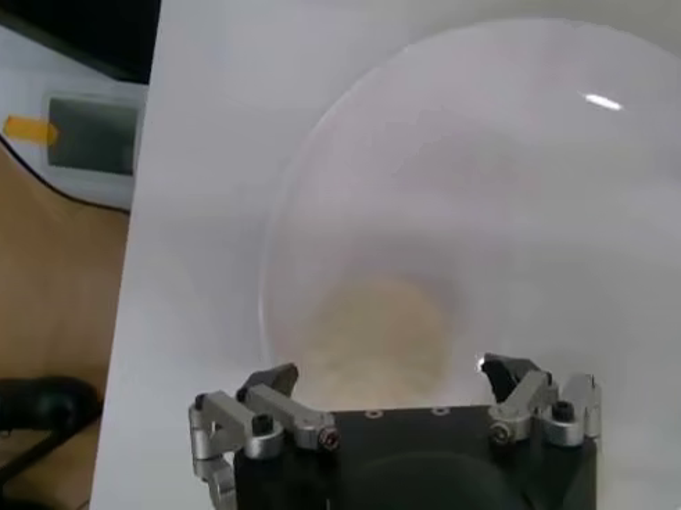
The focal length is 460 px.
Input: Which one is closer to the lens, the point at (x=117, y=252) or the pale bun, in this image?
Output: pale bun
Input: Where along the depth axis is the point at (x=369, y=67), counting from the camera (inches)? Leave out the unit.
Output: 11.5
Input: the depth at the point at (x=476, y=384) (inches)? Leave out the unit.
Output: 10.7
